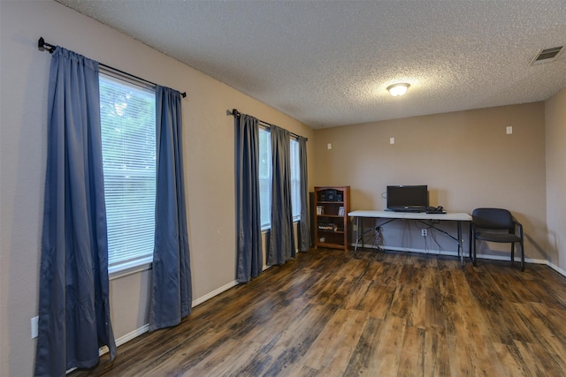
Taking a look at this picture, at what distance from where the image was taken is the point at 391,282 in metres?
3.40

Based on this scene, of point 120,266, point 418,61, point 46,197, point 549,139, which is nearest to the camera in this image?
point 46,197

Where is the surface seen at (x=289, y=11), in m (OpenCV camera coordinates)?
(0.05, -1.29, 1.94)

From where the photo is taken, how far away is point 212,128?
3.04m

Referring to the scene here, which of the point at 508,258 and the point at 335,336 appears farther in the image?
the point at 508,258

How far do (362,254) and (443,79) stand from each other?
302 centimetres

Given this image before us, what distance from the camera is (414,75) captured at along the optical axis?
3070 mm

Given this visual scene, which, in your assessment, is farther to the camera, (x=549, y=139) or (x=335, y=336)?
(x=549, y=139)

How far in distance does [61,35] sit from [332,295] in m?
3.34

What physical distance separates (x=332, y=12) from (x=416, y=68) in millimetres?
1440

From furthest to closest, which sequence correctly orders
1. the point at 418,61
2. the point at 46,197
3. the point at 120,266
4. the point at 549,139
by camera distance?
the point at 549,139 > the point at 418,61 > the point at 120,266 > the point at 46,197

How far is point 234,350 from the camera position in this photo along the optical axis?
6.70 feet

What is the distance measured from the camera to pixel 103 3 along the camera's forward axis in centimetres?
181

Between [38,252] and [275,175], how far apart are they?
293 centimetres

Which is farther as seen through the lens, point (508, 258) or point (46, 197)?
point (508, 258)

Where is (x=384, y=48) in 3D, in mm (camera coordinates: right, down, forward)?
(938, -1303, 2459)

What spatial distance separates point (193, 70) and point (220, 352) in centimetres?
268

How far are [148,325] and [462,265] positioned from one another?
4.23 metres

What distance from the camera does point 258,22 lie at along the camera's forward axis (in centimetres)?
207

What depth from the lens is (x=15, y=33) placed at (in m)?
1.61

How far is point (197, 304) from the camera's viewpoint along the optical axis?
2.81 m

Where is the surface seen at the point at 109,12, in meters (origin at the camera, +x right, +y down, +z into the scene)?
(-1.25, -1.27, 1.91)

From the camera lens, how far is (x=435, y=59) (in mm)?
2689
